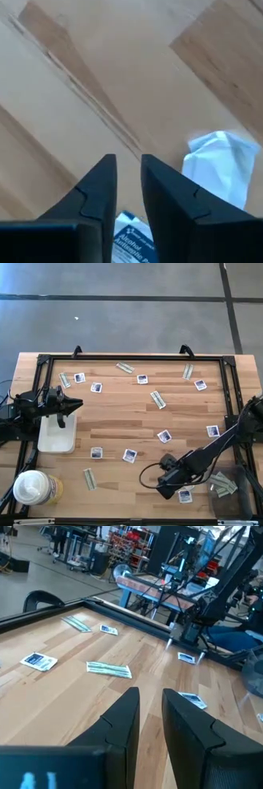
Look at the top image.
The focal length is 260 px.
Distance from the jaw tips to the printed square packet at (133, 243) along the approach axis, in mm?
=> About 32 mm
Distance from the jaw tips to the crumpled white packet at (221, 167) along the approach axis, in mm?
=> About 27 mm
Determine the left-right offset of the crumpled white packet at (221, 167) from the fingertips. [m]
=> 0.052 m right
